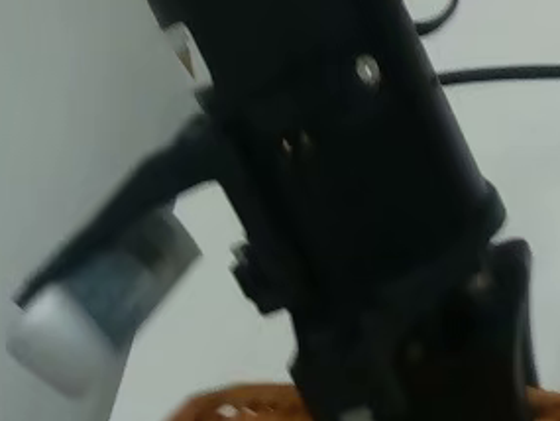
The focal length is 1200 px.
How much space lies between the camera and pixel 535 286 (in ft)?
2.151

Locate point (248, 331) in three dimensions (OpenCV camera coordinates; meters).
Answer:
(-0.020, 0.077, 0.759)

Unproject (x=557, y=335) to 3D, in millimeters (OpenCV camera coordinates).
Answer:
(143, 65, 631)

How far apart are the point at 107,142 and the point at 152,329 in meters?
0.188

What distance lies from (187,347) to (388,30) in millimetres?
526

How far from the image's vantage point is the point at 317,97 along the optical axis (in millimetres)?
280

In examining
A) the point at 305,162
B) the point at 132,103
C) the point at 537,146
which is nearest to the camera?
the point at 305,162

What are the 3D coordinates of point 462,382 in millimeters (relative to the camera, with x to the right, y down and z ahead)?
(48, 46, 321)

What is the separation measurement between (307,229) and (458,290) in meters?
0.042

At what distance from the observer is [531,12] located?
2.613 ft

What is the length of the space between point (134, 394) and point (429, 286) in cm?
50.6

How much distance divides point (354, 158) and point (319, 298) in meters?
0.043

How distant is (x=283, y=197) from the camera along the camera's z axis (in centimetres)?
29.6

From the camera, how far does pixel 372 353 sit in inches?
12.20

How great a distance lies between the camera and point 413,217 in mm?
296

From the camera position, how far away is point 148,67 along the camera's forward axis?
39.11 inches

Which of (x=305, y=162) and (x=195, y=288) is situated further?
(x=195, y=288)

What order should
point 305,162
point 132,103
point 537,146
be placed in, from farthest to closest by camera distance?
point 132,103, point 537,146, point 305,162

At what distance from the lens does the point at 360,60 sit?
27.7 cm

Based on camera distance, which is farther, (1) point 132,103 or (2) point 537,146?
(1) point 132,103

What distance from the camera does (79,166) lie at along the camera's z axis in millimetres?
901

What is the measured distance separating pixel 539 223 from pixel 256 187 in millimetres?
417

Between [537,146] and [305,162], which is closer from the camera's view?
[305,162]
